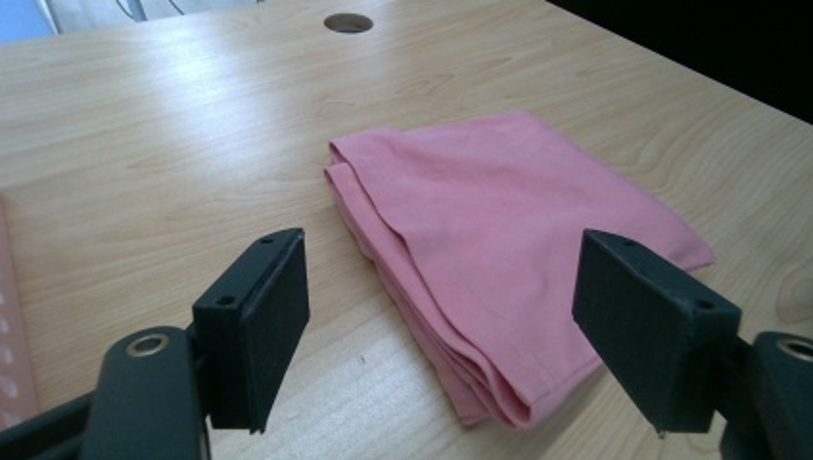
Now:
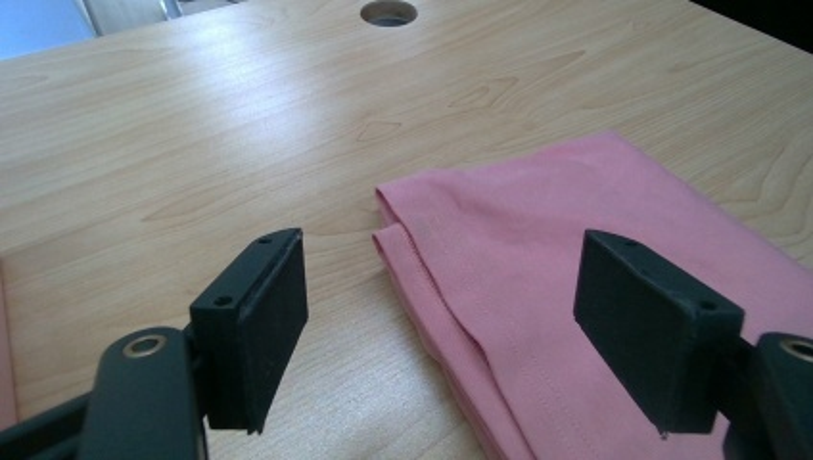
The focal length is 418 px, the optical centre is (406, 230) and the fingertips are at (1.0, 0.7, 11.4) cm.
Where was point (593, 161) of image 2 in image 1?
[507, 130]
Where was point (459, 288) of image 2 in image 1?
[391, 205]
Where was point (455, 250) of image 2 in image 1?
[389, 181]
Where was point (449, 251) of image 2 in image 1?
[384, 182]
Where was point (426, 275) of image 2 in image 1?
[365, 196]
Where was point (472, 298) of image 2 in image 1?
[401, 212]
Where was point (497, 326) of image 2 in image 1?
[418, 228]
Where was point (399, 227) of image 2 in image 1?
[346, 165]
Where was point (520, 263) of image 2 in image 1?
[441, 193]
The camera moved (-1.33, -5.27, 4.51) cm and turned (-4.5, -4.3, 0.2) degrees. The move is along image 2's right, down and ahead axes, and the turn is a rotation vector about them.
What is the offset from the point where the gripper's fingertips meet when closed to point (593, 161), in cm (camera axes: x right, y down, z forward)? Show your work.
In image 1: (507, 130)
Lens distortion: small
Corrected for the turn = (507, 130) rotated by (4.5, 4.3, -0.2) degrees = (543, 92)
Disparity in y = 92 - 161 = -69 px
Pixels from centre = 92 - 230 = -138 px
Depth = (focal length * move down - pixels from centre * move ahead) / disparity = (418 * (-5.27) - (-138) * 4.51) / (-69) = (-2202.86 - (-622.38)) / (-69) = -1580.48 / (-69) = 22.9 cm
Right of the camera = (x - centre x) * depth / focal length = (593 - 406) * 22.9 / 418 = 10.2 cm
Down from the camera = (y - centre y) * depth / focal length = (161 - 230) * 22.9 / 418 = -3.8 cm
From the fingertips = (right, down, depth) - fingertips = (10.2, -3.8, 22.9) - (1.0, 0.7, 11.4) = (9.2, -4.5, 11.5) cm
Is that point where the fingertips would close? no
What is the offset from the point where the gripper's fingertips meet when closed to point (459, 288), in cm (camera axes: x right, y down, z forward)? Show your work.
In image 1: (391, 205)
Lens distortion: small
Corrected for the turn = (391, 205) rotated by (4.5, 4.3, -0.2) degrees = (422, 172)
Disparity in y = 172 - 288 = -116 px
Pixels from centre = 172 - 230 = -58 px
Depth = (focal length * move down - pixels from centre * move ahead) / disparity = (418 * (-5.27) - (-58) * 4.51) / (-116) = (-2202.86 - (-261.58)) / (-116) = -1941.28 / (-116) = 16.7 cm
Right of the camera = (x - centre x) * depth / focal length = (459 - 406) * 16.7 / 418 = 2.1 cm
Down from the camera = (y - centre y) * depth / focal length = (288 - 230) * 16.7 / 418 = 2.3 cm
From the fingertips = (right, down, depth) - fingertips = (2.1, 2.3, 16.7) - (1.0, 0.7, 11.4) = (1.1, 1.6, 5.3) cm
Is that point where the fingertips would close? no
